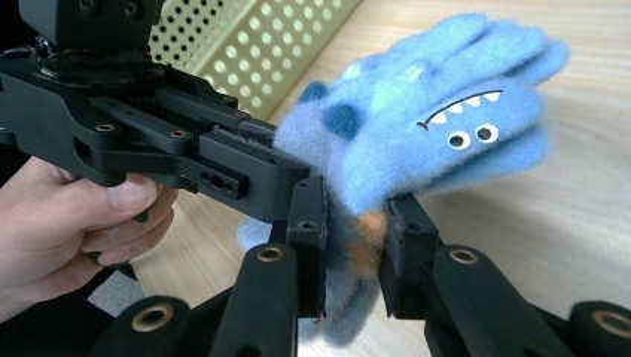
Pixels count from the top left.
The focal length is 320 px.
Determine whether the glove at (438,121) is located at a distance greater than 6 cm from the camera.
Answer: yes
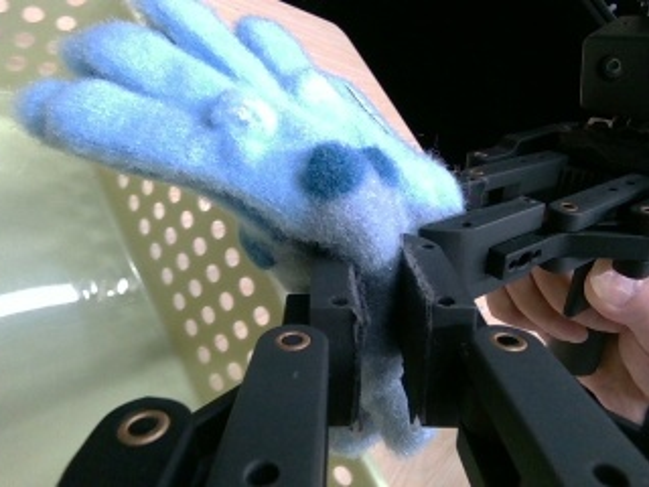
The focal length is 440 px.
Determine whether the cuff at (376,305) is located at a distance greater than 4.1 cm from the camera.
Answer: yes
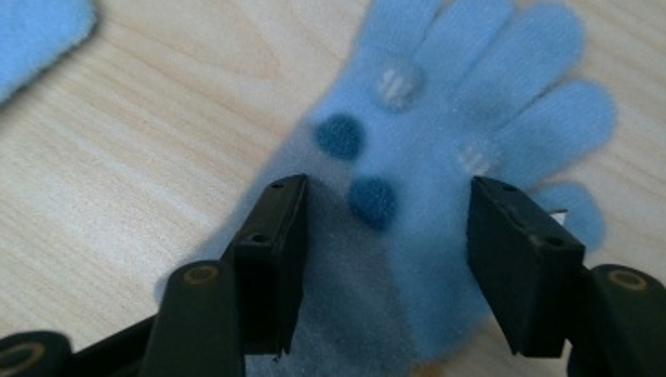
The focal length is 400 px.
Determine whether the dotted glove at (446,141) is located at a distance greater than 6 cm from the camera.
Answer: yes
